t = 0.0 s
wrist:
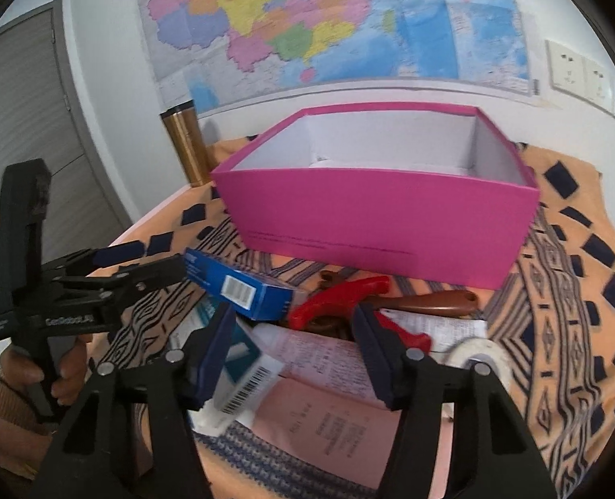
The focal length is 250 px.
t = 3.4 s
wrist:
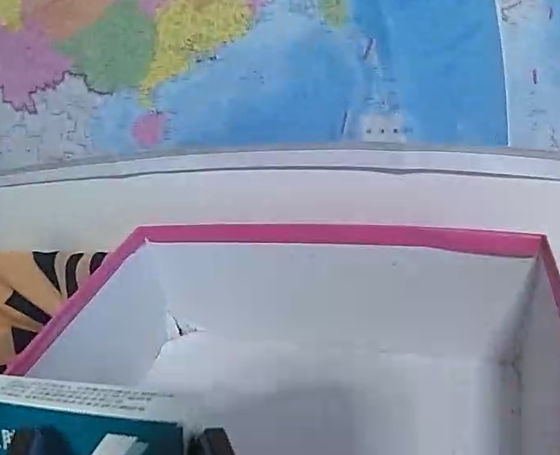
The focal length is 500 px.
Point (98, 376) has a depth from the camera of 313mm.
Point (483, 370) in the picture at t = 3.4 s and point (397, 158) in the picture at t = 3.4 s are 157mm apart.
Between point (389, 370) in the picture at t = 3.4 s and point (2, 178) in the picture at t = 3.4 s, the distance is 433mm.
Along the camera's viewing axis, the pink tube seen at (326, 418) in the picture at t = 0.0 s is 116mm out.
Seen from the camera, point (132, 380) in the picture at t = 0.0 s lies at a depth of 57mm.
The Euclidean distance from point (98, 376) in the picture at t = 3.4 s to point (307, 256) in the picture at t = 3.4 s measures 166mm.
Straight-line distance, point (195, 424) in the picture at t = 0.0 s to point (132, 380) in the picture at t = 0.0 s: 71mm.
